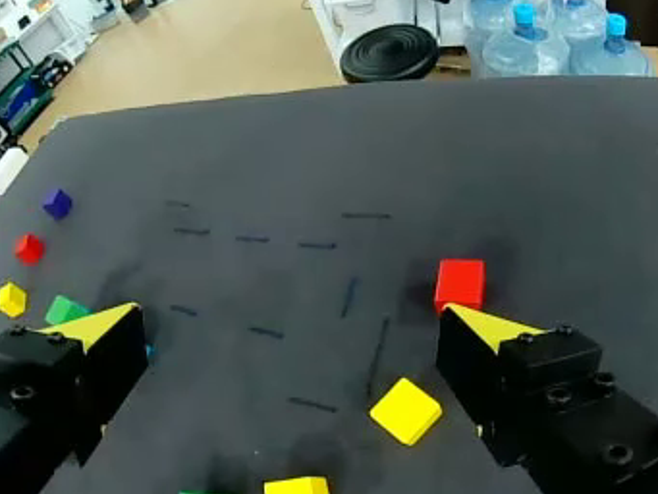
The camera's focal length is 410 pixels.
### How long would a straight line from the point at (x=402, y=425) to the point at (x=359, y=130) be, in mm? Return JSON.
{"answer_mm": 289}

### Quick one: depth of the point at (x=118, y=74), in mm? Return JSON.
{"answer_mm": 2694}

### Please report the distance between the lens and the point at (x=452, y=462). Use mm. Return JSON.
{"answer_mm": 224}

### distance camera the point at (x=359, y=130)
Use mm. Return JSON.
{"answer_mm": 402}

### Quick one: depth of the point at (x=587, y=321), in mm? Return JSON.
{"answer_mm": 236}

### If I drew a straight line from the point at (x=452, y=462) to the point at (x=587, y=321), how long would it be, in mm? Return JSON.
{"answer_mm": 127}

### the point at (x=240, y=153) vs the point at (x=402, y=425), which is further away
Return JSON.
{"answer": "point at (x=240, y=153)"}

